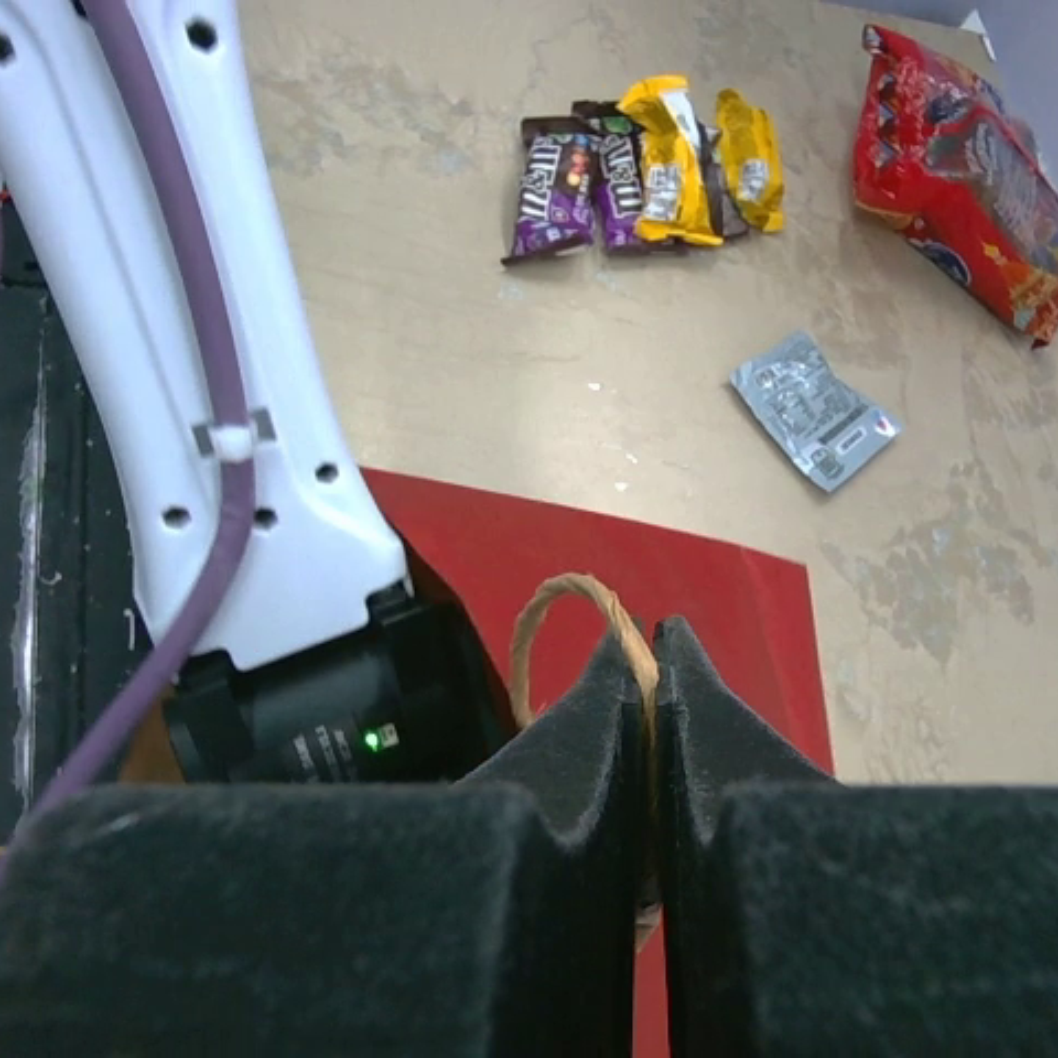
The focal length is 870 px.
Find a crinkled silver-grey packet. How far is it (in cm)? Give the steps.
Position in the image: (821, 419)
Edge pixels: (760, 358), (865, 462)
Apparent size = √((865 − 760)² + (462 − 358)²) = 148 px
True size ≈ 10.4 cm
Distance = focal length × true size / apparent size = 870 × 10.4 / 148 = 61.1 cm
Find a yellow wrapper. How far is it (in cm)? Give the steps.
Position in the image: (752, 159)
Edge pixels: (724, 165), (778, 156)
Apparent size = √((778 − 724)² + (165 − 156)²) = 55 px
True size ≈ 4.2 cm
Distance = focal length × true size / apparent size = 870 × 4.2 / 55 = 66.4 cm
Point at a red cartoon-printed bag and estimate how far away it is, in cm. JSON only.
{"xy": [946, 170], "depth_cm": 62.0}
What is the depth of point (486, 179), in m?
0.595
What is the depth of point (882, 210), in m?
0.658
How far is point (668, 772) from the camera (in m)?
0.081
